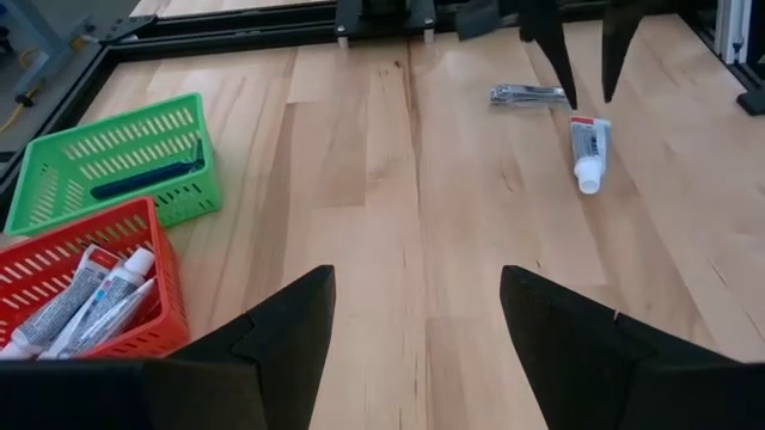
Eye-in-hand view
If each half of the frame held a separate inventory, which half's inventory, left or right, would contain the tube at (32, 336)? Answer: left
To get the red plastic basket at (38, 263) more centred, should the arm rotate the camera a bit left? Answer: yes
